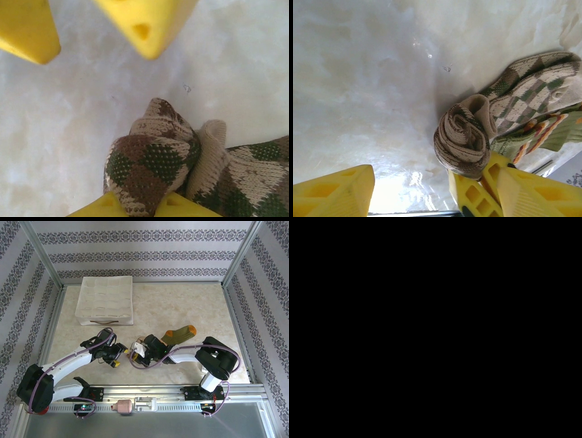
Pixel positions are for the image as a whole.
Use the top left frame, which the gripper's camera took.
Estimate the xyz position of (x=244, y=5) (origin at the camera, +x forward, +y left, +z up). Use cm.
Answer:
(16.0, -6.8, 7.1)

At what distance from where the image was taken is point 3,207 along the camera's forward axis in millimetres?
119

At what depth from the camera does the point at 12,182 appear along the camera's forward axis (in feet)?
0.409

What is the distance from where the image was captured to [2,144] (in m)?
0.135

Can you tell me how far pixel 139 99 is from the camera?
0.139 metres

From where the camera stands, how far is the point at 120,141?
86 millimetres

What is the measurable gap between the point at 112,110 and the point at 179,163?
67 millimetres

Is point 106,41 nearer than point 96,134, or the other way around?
point 96,134

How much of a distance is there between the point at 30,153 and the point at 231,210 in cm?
11.5

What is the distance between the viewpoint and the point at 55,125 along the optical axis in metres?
0.137

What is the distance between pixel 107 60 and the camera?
0.502ft

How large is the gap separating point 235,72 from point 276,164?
60 mm

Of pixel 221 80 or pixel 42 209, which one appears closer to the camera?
pixel 42 209

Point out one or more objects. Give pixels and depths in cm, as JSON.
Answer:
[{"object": "pale table", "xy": [19, 153], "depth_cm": 13.2}, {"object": "argyle sock", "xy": [150, 163], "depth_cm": 7.8}]

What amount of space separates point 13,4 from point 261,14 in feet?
0.485

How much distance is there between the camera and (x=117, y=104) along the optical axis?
139 mm

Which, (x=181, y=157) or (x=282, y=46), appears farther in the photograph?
(x=282, y=46)

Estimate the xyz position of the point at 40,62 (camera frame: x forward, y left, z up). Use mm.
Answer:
(111, 52, 23)
